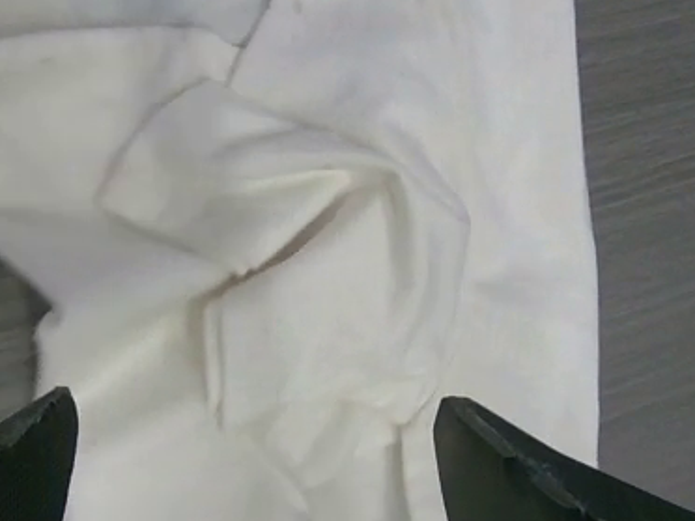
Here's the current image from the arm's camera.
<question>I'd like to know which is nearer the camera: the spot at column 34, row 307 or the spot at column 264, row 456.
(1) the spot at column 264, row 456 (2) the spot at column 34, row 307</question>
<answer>2</answer>
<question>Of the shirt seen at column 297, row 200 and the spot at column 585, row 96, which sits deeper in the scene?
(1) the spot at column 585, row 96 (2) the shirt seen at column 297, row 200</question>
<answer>1</answer>
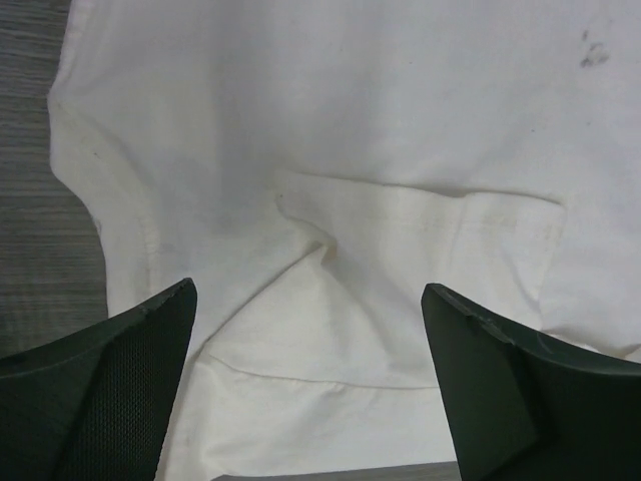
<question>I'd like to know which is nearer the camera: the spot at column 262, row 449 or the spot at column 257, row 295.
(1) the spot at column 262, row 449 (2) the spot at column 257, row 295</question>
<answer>2</answer>
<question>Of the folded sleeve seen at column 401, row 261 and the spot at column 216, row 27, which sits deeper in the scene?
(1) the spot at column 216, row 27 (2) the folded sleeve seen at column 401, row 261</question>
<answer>2</answer>
